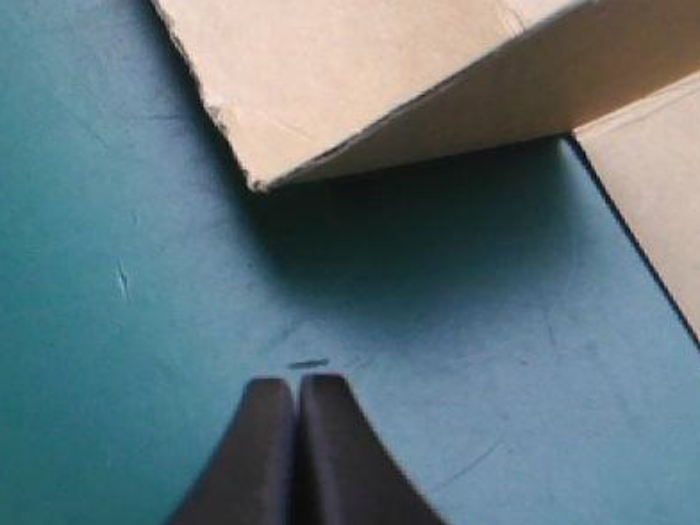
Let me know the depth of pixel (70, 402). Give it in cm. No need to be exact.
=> 22 cm.
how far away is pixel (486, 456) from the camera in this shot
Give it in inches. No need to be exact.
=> 8 in.
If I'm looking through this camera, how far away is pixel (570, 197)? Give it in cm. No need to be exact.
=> 23 cm.
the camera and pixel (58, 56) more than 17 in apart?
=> No.
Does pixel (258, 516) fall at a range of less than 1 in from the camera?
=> No.
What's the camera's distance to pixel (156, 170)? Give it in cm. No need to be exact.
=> 23 cm.
